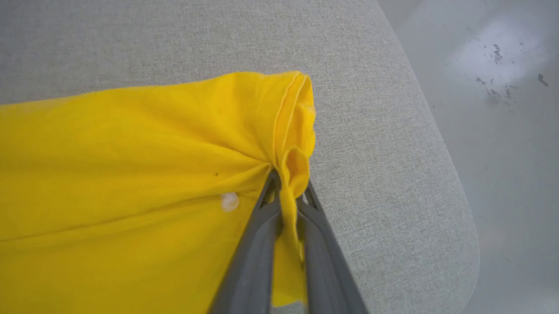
point 113,23 range from camera - 0.171 m
point 182,127 range from camera - 0.138 m
point 210,109 range from camera - 0.135 m
point 57,56 range from camera - 0.154 m
point 254,43 range from camera - 0.191 m
point 304,11 range from camera - 0.218 m
depth reading for point 148,11 - 0.182 m
